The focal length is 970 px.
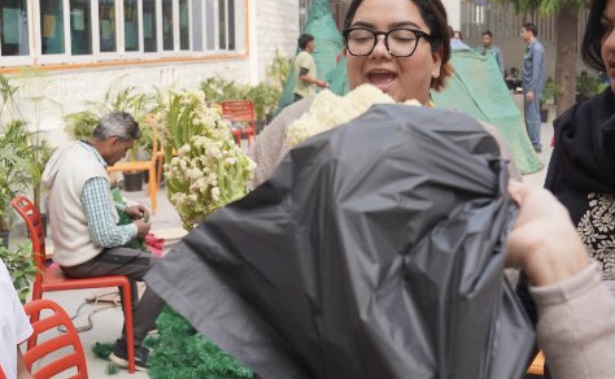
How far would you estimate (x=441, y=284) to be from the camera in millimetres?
1201

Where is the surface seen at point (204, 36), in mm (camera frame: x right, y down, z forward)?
(-1646, -2407, 15514)

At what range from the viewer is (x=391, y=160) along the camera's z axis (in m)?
1.31

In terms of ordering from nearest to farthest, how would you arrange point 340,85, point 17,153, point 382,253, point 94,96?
point 382,253, point 17,153, point 94,96, point 340,85

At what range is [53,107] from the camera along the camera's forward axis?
8.95m

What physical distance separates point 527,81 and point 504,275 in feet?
52.7

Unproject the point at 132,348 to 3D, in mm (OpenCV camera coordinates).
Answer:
(-1037, 944, 5684)

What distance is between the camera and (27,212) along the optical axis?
19.8ft

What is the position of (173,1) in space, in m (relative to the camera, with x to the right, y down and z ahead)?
(-1.89, -2.61, 13.68)

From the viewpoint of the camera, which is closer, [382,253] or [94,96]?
[382,253]

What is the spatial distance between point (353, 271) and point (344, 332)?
79 millimetres

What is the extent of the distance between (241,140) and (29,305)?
9.69m

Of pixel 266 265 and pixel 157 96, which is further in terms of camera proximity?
pixel 157 96

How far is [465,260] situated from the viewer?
4.00 feet

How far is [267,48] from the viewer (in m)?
19.8

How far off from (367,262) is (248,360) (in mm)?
218

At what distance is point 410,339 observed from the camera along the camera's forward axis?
3.91ft

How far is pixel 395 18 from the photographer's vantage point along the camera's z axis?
10.2 ft

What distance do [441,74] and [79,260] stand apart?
297 centimetres

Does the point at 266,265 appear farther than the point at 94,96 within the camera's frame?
No

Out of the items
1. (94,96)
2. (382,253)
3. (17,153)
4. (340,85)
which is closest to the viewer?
(382,253)

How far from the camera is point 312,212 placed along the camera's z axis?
131 centimetres

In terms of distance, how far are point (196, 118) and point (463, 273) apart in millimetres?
1820
